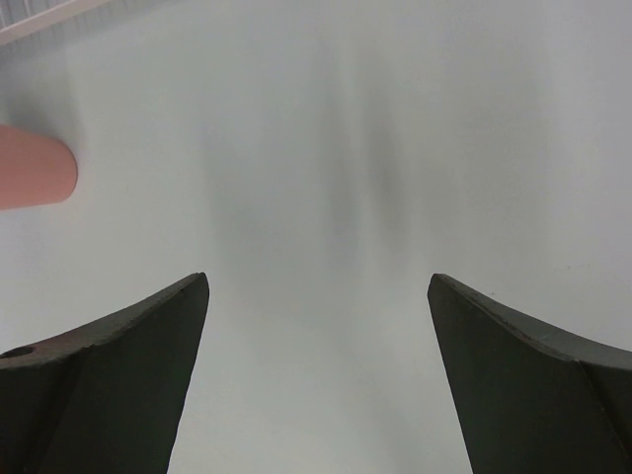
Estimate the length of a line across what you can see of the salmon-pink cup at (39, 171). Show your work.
Actual size ≈ 5.9 cm
Edges: (39, 135), (39, 204)
Size in pixels = 204 - 135 = 69 px
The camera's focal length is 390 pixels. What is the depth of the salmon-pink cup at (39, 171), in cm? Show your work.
Distance = focal length · actual size / size in pixels = 390 · 5.9 / 69 = 33.3 cm
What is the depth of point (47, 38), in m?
0.35
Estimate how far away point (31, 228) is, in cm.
37.9
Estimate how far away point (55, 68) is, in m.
0.35
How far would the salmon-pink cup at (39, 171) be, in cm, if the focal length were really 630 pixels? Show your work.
Distance = focal length · actual size / size in pixels = 630 · 5.9 / 69 = 53.9 cm
